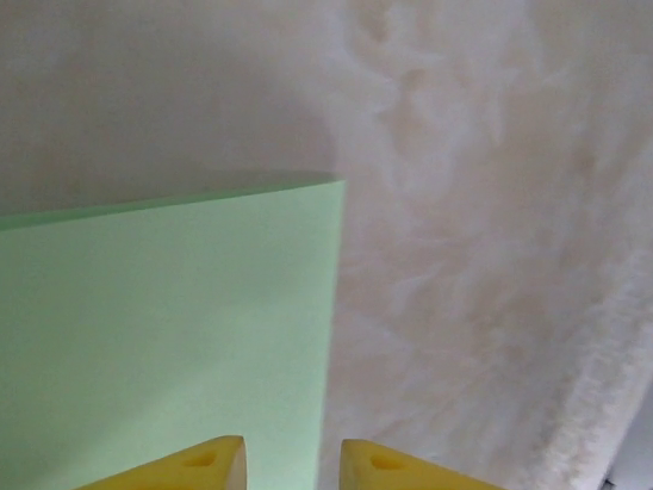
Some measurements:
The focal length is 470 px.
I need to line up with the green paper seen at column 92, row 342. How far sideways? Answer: 41 mm to the left
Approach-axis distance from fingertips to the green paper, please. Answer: 12 mm
